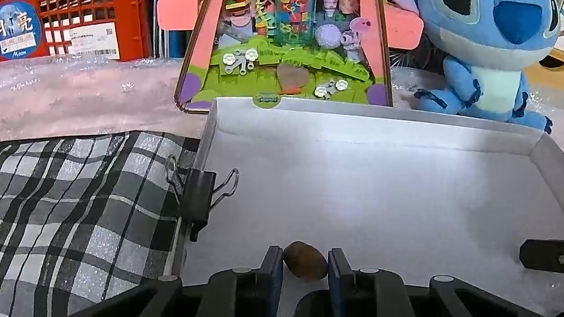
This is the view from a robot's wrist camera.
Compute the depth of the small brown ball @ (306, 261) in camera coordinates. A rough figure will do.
About 6 inches from the camera.
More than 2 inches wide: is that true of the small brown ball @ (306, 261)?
No.
